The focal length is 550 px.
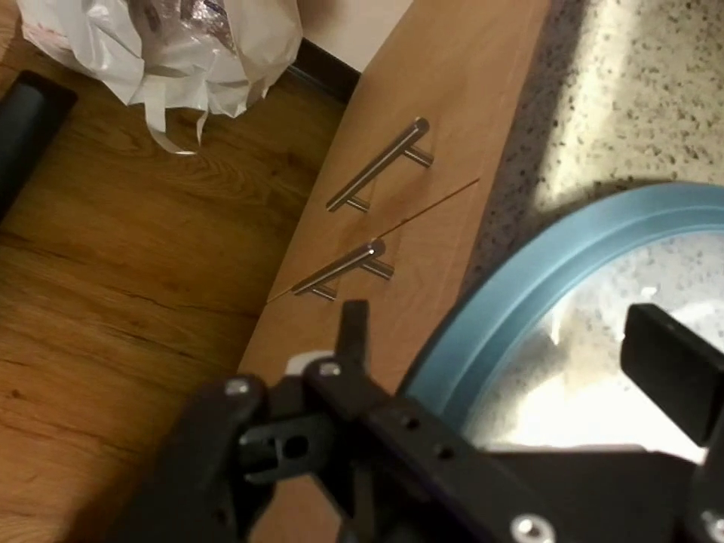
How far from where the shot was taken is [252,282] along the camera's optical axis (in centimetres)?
97.8

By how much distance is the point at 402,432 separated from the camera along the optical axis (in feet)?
0.297

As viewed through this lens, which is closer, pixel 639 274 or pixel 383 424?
pixel 383 424

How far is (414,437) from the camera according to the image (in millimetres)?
89

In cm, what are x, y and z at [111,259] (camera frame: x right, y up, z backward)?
(-39.6, 2.0, -90.7)

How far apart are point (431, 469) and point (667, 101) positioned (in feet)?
0.524

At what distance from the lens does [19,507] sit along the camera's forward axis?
32.00 inches

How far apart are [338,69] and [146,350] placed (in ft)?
1.855

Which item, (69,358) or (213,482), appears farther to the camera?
(69,358)

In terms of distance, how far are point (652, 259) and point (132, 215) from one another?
2.941ft

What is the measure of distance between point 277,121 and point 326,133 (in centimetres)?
9.4

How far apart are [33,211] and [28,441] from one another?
34.0 cm

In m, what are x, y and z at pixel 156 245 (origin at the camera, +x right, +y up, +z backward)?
(-0.335, 0.043, -0.933)

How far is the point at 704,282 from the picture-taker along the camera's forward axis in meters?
0.168

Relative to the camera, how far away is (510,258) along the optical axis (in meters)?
0.147

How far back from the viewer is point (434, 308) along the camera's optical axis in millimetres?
275

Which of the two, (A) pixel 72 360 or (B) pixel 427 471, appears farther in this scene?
(A) pixel 72 360

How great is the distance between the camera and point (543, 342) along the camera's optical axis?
15.6 centimetres

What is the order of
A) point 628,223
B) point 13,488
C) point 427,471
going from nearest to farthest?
point 427,471 → point 628,223 → point 13,488

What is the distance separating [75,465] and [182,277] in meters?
0.317

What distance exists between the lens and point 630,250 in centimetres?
14.9

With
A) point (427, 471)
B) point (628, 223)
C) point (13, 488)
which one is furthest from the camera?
point (13, 488)

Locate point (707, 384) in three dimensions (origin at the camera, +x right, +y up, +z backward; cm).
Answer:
(7.6, -2.5, -11.7)
